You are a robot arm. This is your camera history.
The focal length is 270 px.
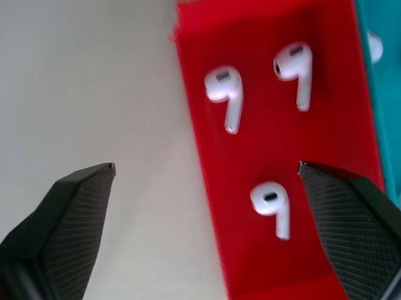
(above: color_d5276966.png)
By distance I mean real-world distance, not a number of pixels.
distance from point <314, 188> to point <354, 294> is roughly 33 mm
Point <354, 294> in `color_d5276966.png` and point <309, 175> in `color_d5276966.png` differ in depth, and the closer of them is point <354, 294> in `color_d5276966.png`.
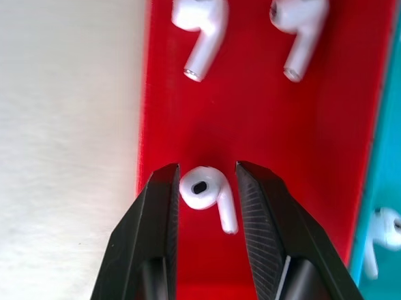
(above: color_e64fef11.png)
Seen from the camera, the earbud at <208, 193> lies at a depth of 102 mm.
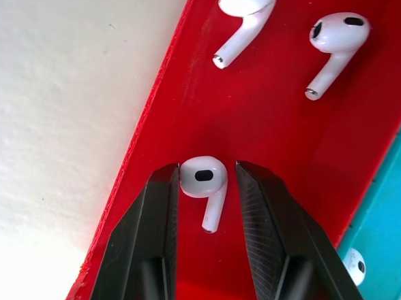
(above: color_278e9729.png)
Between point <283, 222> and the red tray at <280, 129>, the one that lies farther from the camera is the red tray at <280, 129>.
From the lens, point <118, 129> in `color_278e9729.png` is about 106 mm away.
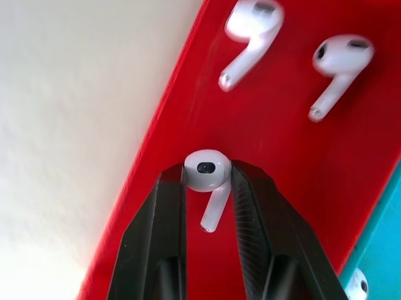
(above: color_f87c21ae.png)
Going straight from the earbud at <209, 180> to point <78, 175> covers 52 mm.
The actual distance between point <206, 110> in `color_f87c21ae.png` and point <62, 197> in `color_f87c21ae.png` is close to 66 mm.
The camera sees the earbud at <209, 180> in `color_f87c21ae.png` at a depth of 97 mm.
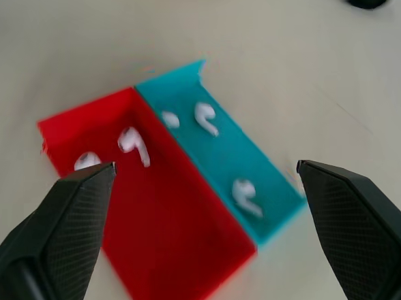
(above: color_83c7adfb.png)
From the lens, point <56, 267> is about 59 mm away.
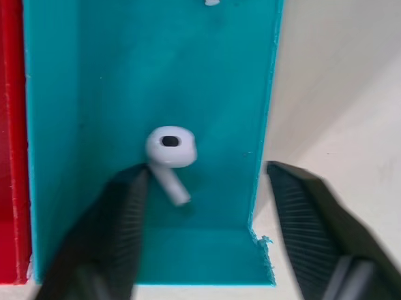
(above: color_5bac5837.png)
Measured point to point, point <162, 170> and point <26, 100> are 51 mm apart.
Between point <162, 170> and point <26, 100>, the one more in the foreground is point <26, 100>.
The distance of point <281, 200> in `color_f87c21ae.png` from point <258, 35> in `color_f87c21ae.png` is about 62 mm.
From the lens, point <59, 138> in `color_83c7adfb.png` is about 207 mm away.
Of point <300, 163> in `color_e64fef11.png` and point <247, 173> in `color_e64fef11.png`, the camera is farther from point <300, 163> in `color_e64fef11.png`.
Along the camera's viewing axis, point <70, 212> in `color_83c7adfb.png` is 65 mm out.
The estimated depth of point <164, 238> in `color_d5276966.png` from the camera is 190 mm.
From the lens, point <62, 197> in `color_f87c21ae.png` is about 107 mm away.
